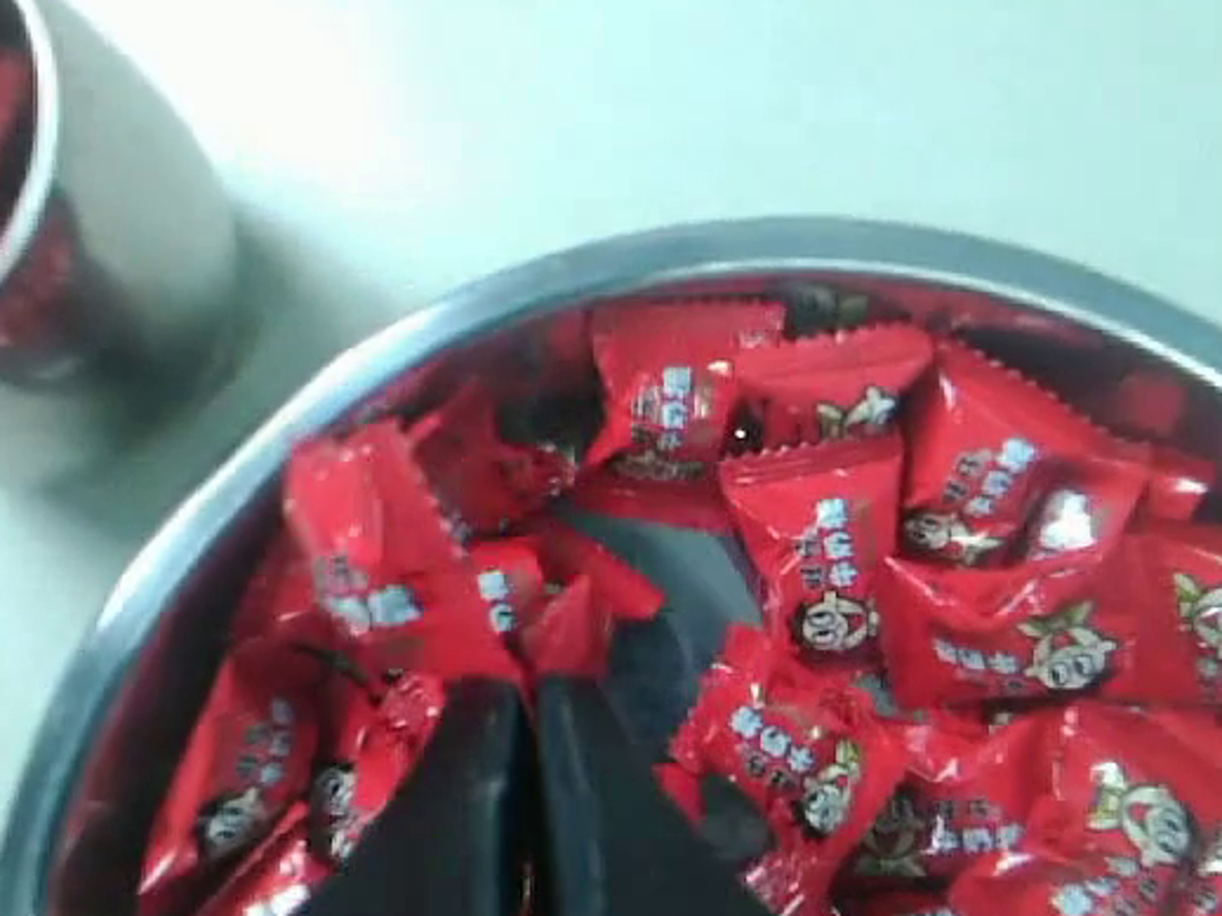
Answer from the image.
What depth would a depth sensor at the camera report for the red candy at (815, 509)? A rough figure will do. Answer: 7 in, roughly.
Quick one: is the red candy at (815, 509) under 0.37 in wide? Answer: no
